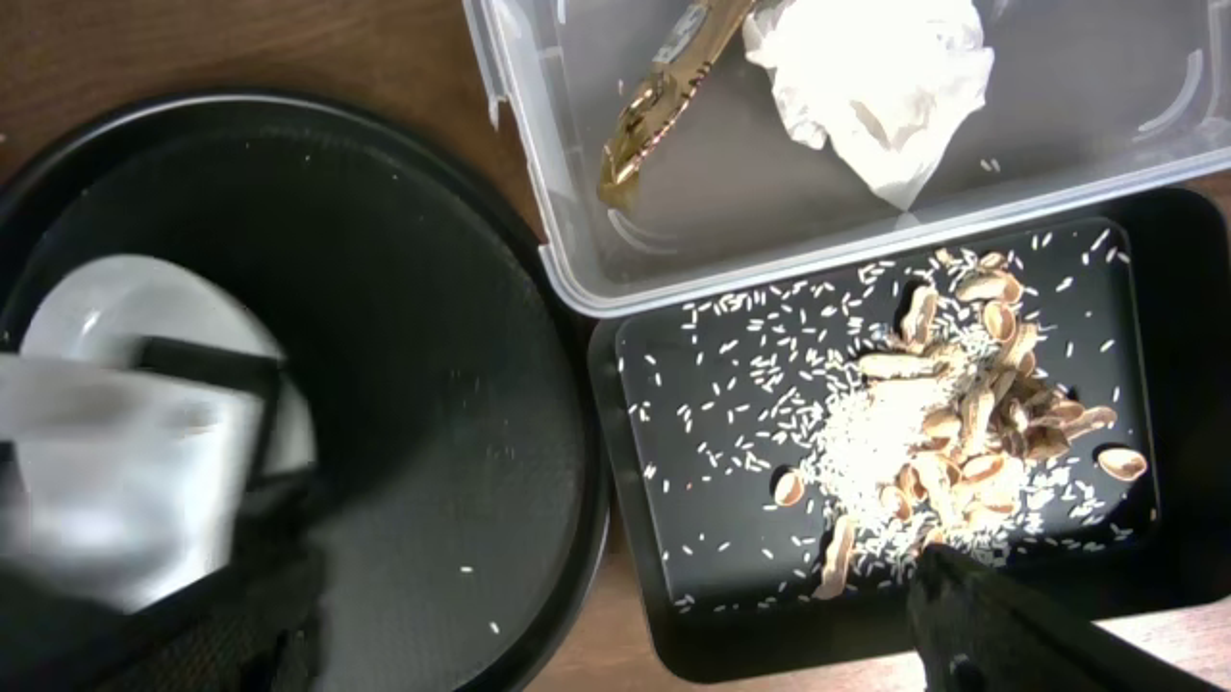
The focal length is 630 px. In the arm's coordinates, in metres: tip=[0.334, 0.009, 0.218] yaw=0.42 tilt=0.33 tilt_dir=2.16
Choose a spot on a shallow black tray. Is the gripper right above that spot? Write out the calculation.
Shallow black tray: pixel (1160, 573)
Where the gripper would land: (638, 369)
Offset right in the image ≈ 0.256 m
Offset up in the image ≈ -0.096 m
Image right, in the arm's axes = (cos(yaw), sin(yaw)) = (cos(0.42), sin(0.42)) = (0.913, 0.408)
Image up, in the arm's axes = (-sin(yaw), cos(yaw)) = (-0.408, 0.913)
Move = offset right × image right + offset up × image up = 0.256 × (0.913, 0.408) + (-0.096) × (-0.408, 0.913) = (0.273, 0.017) m
Target = tip + move = (0.334, 0.009) + (0.273, 0.017) = (0.607, 0.026) m
Length of the move = √(0.273² + 0.017²) = 0.274 m
Lined up (within 0.02 m)? 0.274 ≥ 0.02, so no
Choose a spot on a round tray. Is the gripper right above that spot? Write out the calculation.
Round tray: pixel (258, 185)
Where the gripper would land: (638, 369)
Offset right in the image ≈ -0.197 m
Offset up in the image ≈ 0.092 m
Image right, in the arm's axes = (cos(yaw), sin(yaw)) = (cos(0.42), sin(0.42)) = (0.913, 0.408)
Image up, in the arm's axes = (-sin(yaw), cos(yaw)) = (-0.408, 0.913)
Move = offset right × image right + offset up × image up = -0.197 × (0.913, 0.408) + 0.092 × (-0.408, 0.913) = (-0.217, 0.004) m
Target = tip + move = (0.334, 0.009) + (-0.217, 0.004) = (0.117, 0.013) m
Length of the move = √((-0.217)² + 0.004²) = 0.217 m
Lined up (within 0.02 m)? 0.217 ≥ 0.02, so no
